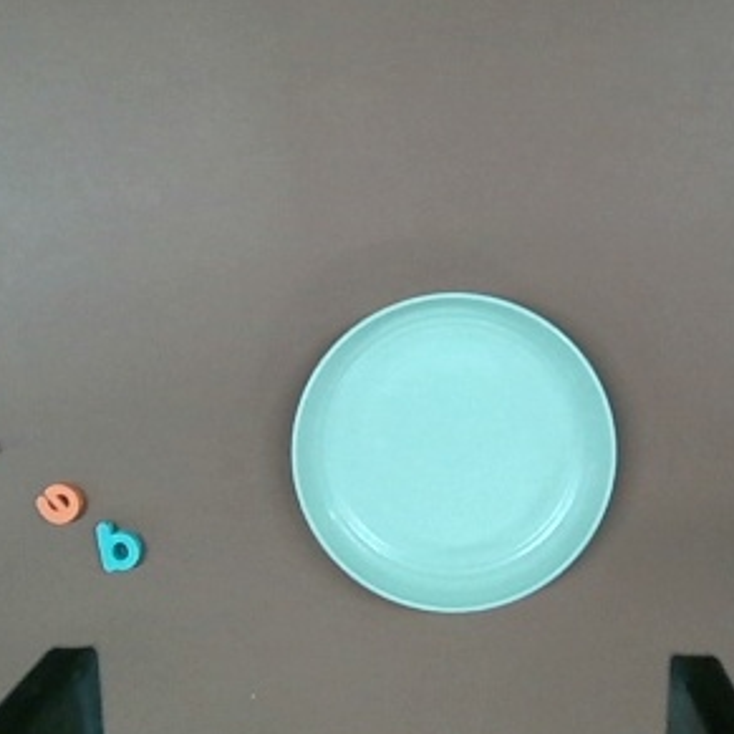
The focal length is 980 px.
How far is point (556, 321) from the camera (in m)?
0.62
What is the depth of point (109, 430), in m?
0.62
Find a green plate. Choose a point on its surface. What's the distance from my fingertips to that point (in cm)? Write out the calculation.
Where the fingertips would meet: pixel (393, 677), depth ~ 16.4 cm
Green plate: pixel (455, 425), depth ~ 62.0 cm
Ahead = object depth - fingertip depth = 62.0 - 16.4 = 45.6 cm
Right of the fingertips ~ 0.9 cm
Down from the fingertips ~ 0.6 cm
Distance = sqrt(ahead**2 + right**2 + down**2) = sqrt(45.6**2 + 0.9**2 + 0.6**2) = 45.6 cm
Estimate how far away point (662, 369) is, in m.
0.62
